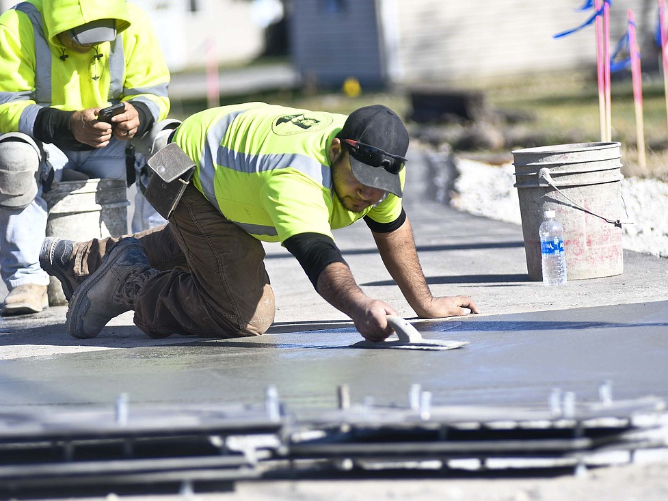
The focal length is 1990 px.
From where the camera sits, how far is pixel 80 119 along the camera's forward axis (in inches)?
422

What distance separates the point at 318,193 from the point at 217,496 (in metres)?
2.31

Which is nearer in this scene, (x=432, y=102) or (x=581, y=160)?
(x=581, y=160)

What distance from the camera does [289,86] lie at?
170 ft

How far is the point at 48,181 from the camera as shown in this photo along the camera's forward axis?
36.9ft

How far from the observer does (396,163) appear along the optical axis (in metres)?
7.76

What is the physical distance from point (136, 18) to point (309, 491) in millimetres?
6326

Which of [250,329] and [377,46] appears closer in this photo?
[250,329]

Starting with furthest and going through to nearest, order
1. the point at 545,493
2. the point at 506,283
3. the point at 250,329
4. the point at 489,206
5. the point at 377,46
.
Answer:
the point at 377,46 > the point at 489,206 > the point at 506,283 > the point at 250,329 > the point at 545,493

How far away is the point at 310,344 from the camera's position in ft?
28.9

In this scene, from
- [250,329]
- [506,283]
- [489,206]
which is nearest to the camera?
[250,329]

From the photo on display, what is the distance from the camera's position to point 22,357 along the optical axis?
357 inches

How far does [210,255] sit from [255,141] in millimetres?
1048

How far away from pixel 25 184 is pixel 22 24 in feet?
3.05

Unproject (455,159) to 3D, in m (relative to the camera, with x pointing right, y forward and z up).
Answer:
(1.45, 23.89, 1.09)

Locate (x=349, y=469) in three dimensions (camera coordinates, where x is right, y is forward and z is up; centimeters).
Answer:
(4, 589, -65)

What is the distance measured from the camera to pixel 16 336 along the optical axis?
10153 millimetres

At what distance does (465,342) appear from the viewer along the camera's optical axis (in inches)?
326

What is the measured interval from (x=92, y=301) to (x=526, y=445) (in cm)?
450

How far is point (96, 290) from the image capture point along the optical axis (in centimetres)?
973

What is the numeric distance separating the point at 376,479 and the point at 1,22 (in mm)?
5958

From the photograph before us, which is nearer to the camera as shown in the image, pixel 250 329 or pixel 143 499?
pixel 143 499

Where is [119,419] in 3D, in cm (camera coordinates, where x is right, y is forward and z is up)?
(-63, 584, -50)
